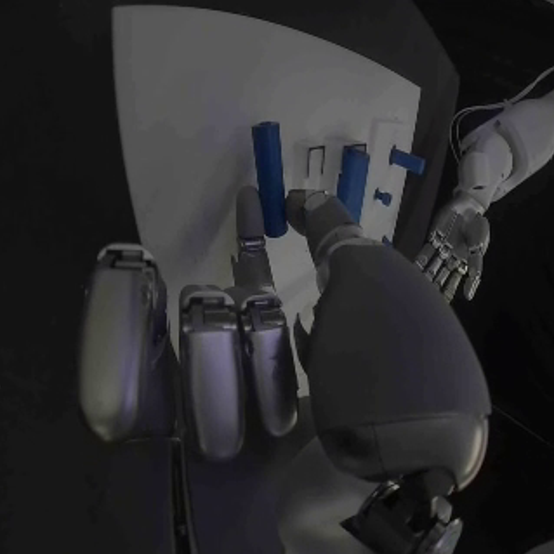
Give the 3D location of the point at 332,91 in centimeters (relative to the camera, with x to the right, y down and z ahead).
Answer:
(4.4, -12.4, 16.6)

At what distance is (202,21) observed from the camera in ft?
0.292

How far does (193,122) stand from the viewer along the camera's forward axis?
0.110 meters

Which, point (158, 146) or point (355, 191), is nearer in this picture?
point (158, 146)

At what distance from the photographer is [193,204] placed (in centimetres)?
12.8

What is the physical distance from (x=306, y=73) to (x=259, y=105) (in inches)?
1.84

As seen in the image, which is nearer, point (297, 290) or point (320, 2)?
point (320, 2)

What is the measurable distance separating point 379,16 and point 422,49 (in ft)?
0.529

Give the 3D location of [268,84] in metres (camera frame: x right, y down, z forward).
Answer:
(-0.007, -0.098, 0.129)

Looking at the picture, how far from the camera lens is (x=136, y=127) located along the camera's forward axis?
9.2cm

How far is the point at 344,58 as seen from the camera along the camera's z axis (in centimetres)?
16.0

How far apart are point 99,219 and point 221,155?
0.072m

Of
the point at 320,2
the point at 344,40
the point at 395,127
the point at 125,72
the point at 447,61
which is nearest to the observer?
the point at 125,72

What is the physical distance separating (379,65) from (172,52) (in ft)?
0.701

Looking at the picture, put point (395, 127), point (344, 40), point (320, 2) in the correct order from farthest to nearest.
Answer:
point (395, 127), point (344, 40), point (320, 2)

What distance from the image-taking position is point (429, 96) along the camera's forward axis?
31.8 cm

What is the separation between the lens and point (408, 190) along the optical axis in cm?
37.8

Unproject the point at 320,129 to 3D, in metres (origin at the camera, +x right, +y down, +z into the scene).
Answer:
(0.034, -0.096, 0.173)

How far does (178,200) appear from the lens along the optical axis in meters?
0.120

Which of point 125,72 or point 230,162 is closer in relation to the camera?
point 125,72

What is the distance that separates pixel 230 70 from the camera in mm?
110

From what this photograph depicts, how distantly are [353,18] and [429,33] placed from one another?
24.8cm

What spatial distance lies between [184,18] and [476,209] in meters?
0.460
